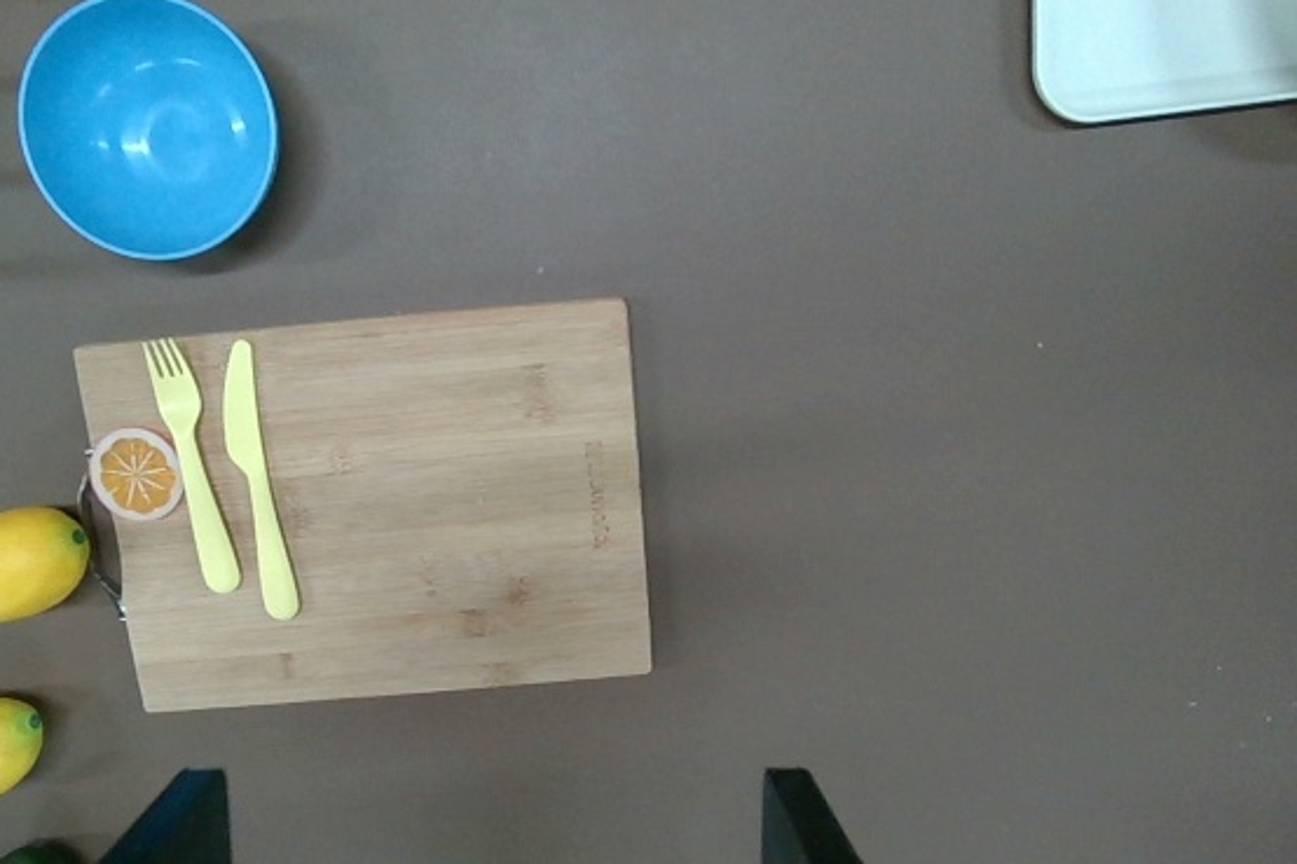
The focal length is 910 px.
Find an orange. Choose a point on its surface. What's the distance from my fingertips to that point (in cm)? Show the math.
Where the fingertips would meet: pixel (498, 788), depth: about 16.4 cm
Orange: pixel (134, 464), depth: about 54.9 cm
Ahead = object depth - fingertip depth = 54.9 - 16.4 = 38.5 cm
Right of the fingertips: about -24.5 cm
Down from the fingertips: about -5.1 cm
Distance = sqrt(ahead^2 + right^2 + down^2) = sqrt(38.5^2 + (-24.5)^2 + (-5.1)^2) = 45.9 cm
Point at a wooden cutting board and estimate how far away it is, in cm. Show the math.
Position in the image: (450, 453)
Opposite edges: (115, 528), (638, 486)
Size in pixels = sqrt((638 - 115)^2 + (528 - 486)^2) = 525 px
Real size: about 32.5 cm
Depth = focal length * real size / size in pixels = 910 * 32.5 / 525 = 56.3 cm
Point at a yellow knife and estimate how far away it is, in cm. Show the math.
Position in the image: (244, 424)
Opposite edges: (230, 351), (282, 618)
Size in pixels = sqrt((282 - 230)^2 + (618 - 351)^2) = 272 px
Real size: about 16.9 cm
Depth = focal length * real size / size in pixels = 910 * 16.9 / 272 = 56.5 cm
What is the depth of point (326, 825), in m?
0.62
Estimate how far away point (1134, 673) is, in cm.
59.7
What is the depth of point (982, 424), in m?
0.56
